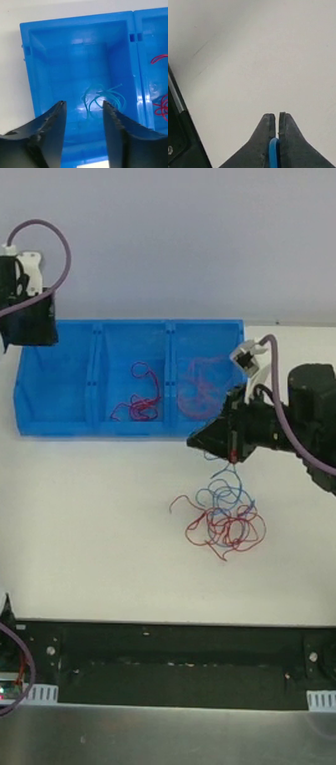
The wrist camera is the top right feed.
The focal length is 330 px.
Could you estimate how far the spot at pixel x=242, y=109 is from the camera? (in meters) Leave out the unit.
0.491
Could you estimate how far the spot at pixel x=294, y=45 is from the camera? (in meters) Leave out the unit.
0.475
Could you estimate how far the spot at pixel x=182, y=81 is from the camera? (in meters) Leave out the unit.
0.586
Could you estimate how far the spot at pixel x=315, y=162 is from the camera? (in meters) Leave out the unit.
0.087
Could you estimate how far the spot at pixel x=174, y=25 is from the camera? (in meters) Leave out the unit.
0.648
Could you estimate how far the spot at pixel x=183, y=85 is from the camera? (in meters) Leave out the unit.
0.579
